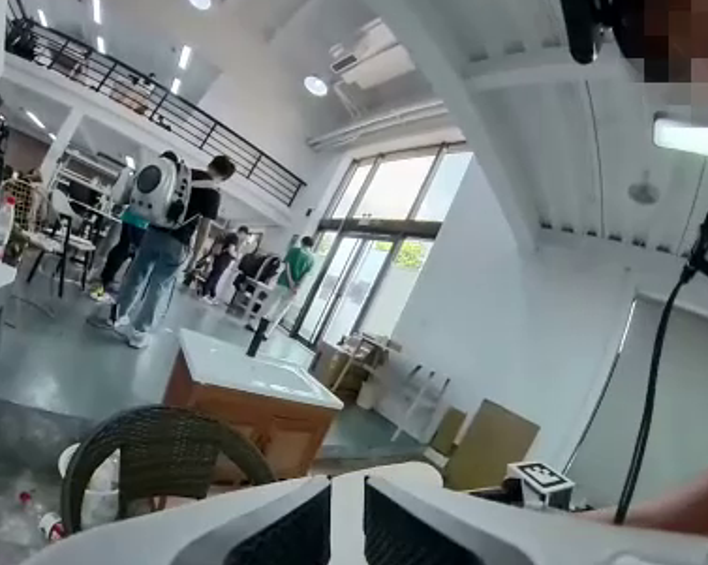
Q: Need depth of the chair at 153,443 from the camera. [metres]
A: 0.57
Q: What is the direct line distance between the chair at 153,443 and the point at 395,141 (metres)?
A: 6.34
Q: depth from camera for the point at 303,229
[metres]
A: 6.60
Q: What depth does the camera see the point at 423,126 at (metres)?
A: 5.27
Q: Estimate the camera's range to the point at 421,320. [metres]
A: 3.52
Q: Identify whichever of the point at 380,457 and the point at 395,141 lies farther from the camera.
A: point at 395,141
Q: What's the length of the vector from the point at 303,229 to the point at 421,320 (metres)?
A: 4.05
